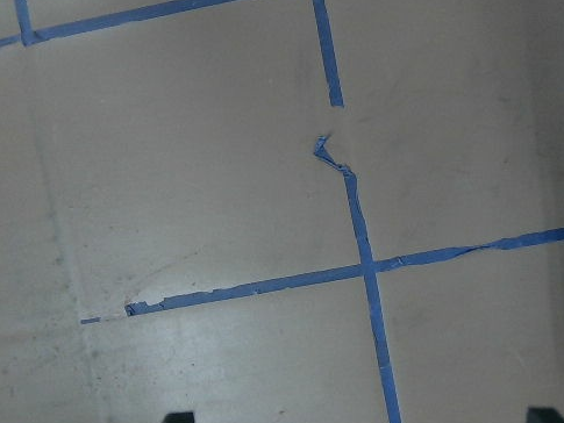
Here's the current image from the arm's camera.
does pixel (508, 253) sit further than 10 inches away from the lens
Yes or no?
yes
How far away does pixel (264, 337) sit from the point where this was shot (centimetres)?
45.8 centimetres.
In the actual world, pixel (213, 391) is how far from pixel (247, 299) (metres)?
That's roughly 0.087 metres.
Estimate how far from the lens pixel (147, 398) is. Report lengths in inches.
Roughly 18.7 inches from the viewpoint.
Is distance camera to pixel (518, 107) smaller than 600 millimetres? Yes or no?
yes
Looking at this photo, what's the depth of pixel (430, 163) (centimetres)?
The depth is 43.0 centimetres.
